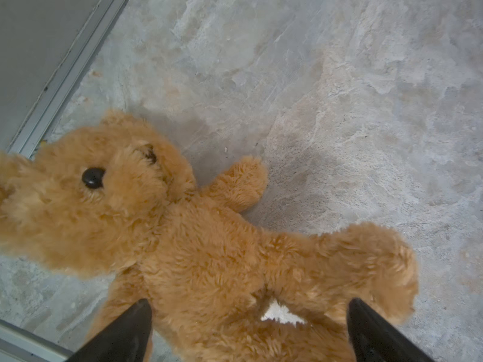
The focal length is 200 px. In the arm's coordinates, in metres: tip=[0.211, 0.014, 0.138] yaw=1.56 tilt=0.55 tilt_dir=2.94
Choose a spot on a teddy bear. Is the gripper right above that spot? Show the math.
Teddy bear: at (203, 250)
Spot straight below the gripper: (237, 274)
Error right in the image ≈ -0.025 m
Error up in the image ≈ 0.016 m
Image right, in the arm's axes = (cos(yaw), sin(yaw)) = (cos(1.56), sin(1.56)) = (0.011, 1.000)
Image up, in the arm's axes = (-sin(yaw), cos(yaw)) = (-1.000, 0.011)
Move = error right · image right + error up · image up = -0.025 · (0.011, 1.000) + 0.016 · (-1.000, 0.011) = (-0.016, -0.025) m
Goal = tip + move = (0.211, 0.014) + (-0.016, -0.025) = (0.195, -0.011) m
Length of the move = √((-0.016)² + (-0.025)²) = 0.030 m
Lined up (within 0.02 m)? 0.030 ≥ 0.02, so no
